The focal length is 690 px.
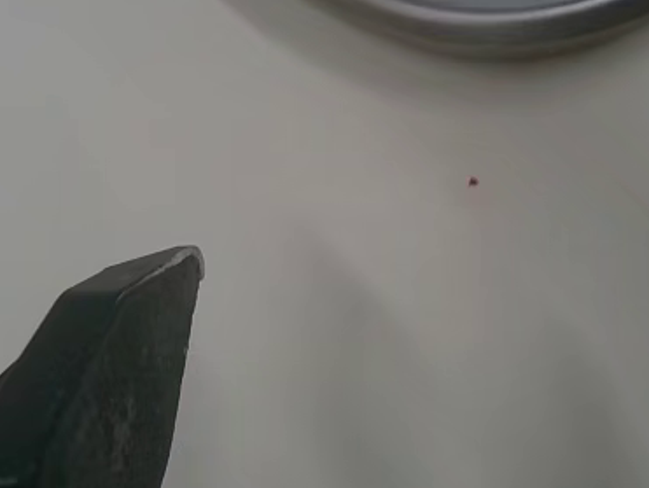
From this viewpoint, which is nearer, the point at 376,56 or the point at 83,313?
the point at 83,313

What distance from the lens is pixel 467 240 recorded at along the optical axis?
15.0 centimetres

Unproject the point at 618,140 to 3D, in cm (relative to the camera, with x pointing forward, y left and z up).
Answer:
(14.9, -6.6, 2.3)

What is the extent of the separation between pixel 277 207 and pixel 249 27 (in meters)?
0.05

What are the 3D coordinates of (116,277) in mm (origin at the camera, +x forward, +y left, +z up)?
(84, 25, -4)

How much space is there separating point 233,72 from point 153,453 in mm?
114

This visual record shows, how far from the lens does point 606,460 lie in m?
0.13

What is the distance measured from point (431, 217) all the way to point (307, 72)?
0.05 m

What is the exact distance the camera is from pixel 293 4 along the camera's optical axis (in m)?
0.18

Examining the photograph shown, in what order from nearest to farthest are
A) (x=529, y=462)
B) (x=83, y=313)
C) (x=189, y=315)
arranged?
(x=83, y=313)
(x=189, y=315)
(x=529, y=462)

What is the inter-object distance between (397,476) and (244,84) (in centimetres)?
9.9

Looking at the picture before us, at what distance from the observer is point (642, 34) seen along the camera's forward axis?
15.7 cm

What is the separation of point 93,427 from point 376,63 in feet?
0.40

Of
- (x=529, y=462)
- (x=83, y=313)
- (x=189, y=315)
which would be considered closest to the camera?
(x=83, y=313)

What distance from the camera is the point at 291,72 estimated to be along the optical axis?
17.2 cm

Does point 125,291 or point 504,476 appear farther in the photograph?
point 504,476

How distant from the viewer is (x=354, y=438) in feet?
0.47

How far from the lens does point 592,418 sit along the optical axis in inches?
5.18

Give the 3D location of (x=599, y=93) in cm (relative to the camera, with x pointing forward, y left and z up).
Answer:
(15.4, -6.4, 3.5)

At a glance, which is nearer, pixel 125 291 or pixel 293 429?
pixel 125 291

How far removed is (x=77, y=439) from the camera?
0.06m

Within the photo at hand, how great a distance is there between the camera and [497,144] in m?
0.15

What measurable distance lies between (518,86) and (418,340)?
0.06 metres
